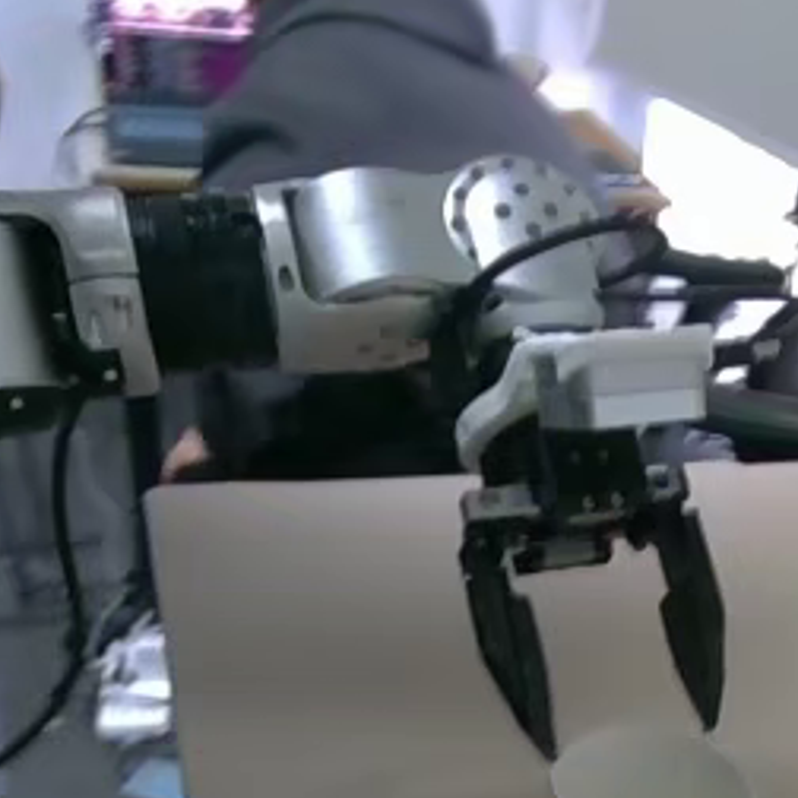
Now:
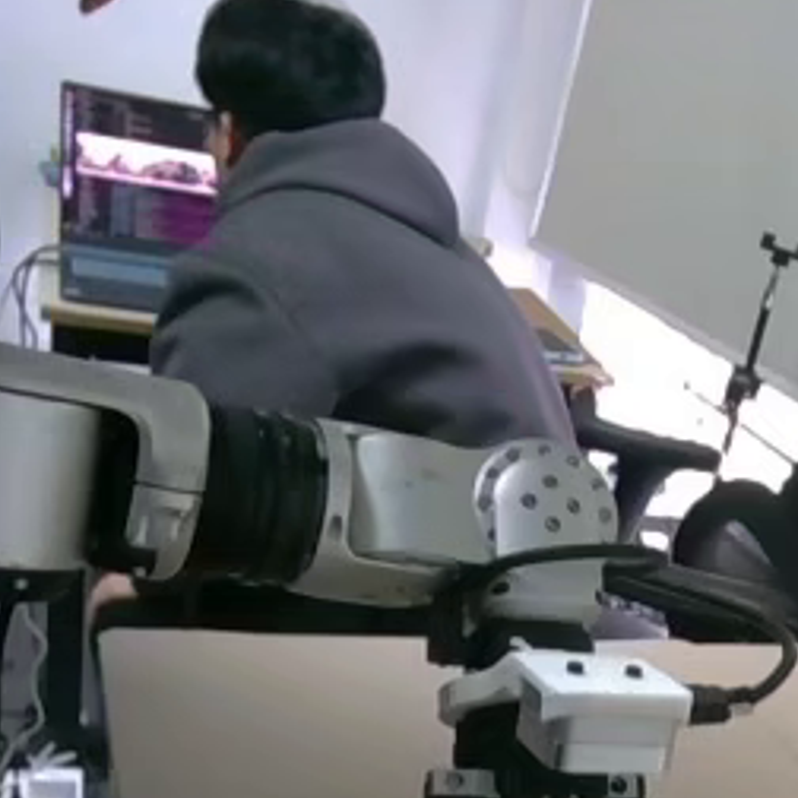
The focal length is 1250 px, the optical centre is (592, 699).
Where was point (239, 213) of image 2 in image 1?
[270, 53]
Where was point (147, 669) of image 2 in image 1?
[191, 523]
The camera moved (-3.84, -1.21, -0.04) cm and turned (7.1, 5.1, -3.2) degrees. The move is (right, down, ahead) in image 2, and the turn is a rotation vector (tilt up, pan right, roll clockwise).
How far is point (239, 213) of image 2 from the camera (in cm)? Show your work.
Match in image 1: (270, 53)
Lens distortion: too large to triangulate
Depth by eye ≈ 120.7 cm
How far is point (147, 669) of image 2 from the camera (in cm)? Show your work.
Match in image 1: (191, 523)
Lens distortion: small
Without the rotation = (191, 523) rotated by (-7.1, -5.1, 3.2) degrees = (76, 650)
Parallax in x = 76 - 147 = -71 px
Pixels from centre = 76 - 592 = -516 px
Depth = (focal length · move right - pixels from centre · move ahead) / parallax = (1250 · (-3.84) - (-516) · (-0.04)) / (-71) = (-4800 - 20.64) / (-71) = -4820.64 / (-71) = 67.9 cm
